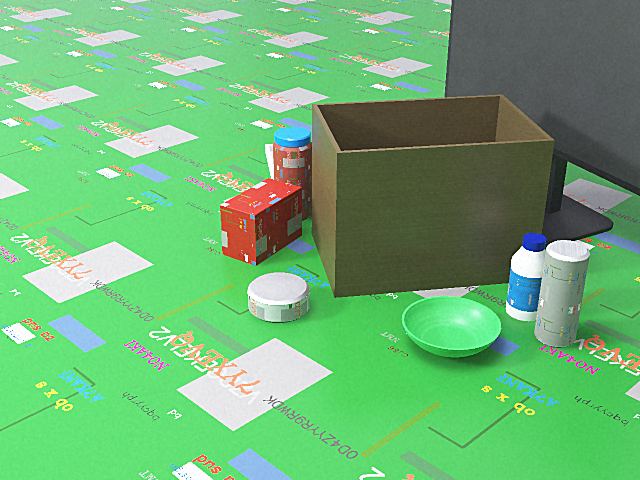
The vector from the jar located at x=294, y=162 to the can located at x=278, y=297 has a length of 303 mm.
The jar located at x=294, y=162 has a depth from the camera of 1400 mm.
The bowl located at x=451, y=325 has a depth from the camera of 1171 mm.
From the lens, the bottle located at x=526, y=278 is about 1162 mm away.
The depth at the can located at x=278, y=297 is 1174 mm.
Comparing how far the point at x=448, y=299 and the point at x=457, y=89 are from the camera, the farther is the point at x=457, y=89.
The camera sees the point at x=524, y=335 at a depth of 1160 mm.
